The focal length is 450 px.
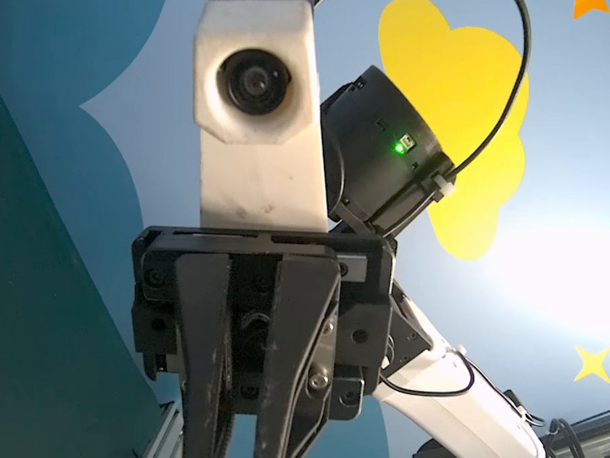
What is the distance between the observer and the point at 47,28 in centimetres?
60.8

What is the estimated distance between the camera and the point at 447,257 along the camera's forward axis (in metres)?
0.668

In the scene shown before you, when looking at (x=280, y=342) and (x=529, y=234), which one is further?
(x=529, y=234)

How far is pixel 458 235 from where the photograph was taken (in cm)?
66.3

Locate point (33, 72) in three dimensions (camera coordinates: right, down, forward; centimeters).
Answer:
(-38.3, -20.2, 61.3)

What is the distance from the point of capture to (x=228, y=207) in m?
0.162

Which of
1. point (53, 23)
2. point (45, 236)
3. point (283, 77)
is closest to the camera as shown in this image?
point (283, 77)

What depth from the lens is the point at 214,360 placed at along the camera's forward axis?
0.388 ft

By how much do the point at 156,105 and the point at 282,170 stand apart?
0.540 metres

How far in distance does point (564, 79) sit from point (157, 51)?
0.542m

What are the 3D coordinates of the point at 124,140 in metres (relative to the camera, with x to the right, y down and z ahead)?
(-0.263, -0.115, 0.635)

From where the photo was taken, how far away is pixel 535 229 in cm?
66.6

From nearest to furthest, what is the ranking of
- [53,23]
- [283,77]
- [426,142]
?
[283,77], [426,142], [53,23]

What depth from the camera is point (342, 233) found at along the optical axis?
0.170m

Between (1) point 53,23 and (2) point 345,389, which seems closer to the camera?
(2) point 345,389

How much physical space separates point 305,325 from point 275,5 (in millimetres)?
83

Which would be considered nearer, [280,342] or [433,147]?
[280,342]

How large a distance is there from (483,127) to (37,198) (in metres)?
0.603

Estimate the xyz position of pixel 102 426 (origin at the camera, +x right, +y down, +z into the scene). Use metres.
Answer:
(-0.249, 0.228, 0.514)

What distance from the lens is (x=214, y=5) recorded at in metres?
0.122

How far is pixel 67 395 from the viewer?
477 mm

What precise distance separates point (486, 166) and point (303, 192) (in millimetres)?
556

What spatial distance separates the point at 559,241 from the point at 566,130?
0.462 feet
